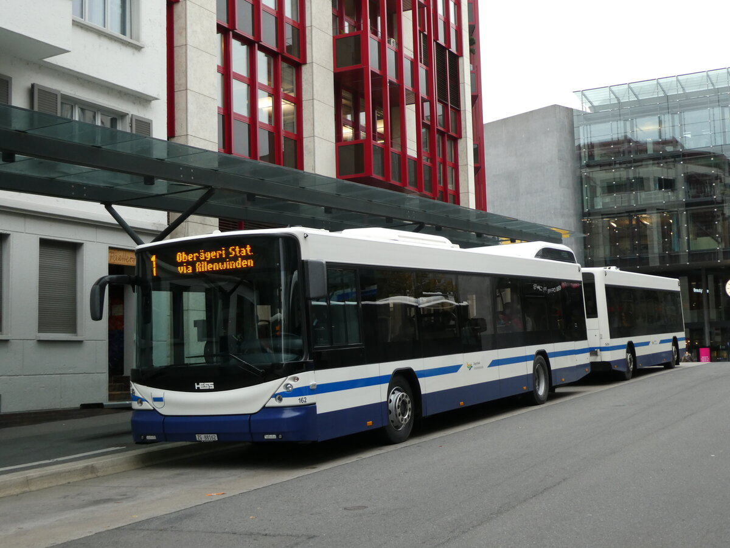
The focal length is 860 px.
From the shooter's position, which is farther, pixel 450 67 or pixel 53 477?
pixel 450 67

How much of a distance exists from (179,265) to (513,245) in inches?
366

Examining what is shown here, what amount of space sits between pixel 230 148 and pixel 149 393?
43.3 feet

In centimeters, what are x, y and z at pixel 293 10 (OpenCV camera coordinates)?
(-217, -799, 2606)

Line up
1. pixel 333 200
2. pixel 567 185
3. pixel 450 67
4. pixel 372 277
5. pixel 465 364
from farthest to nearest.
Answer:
pixel 567 185 → pixel 450 67 → pixel 333 200 → pixel 465 364 → pixel 372 277

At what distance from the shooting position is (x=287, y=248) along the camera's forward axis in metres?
10.1

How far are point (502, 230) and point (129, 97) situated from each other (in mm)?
9847

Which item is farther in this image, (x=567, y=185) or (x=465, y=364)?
(x=567, y=185)

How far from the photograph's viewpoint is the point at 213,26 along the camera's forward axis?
73.2 ft

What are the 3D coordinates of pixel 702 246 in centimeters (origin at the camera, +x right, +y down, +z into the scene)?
(2222, -178, 5656)

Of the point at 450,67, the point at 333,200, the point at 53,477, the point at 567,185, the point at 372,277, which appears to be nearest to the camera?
the point at 53,477

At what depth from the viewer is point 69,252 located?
1872 centimetres

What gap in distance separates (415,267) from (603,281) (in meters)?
10.4

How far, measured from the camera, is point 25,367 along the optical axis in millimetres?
17312

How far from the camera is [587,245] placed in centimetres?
6125

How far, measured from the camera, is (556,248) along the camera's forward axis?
63.4 ft

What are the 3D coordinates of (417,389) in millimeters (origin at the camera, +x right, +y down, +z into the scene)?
(746, 1662, 12336)

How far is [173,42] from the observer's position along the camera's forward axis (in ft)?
71.4

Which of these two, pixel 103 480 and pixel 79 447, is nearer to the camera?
pixel 103 480

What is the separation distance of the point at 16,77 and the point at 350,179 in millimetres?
11872

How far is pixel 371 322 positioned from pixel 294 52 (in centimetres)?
1638

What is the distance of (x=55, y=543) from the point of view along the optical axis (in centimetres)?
664

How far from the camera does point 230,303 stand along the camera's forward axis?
10.1 metres
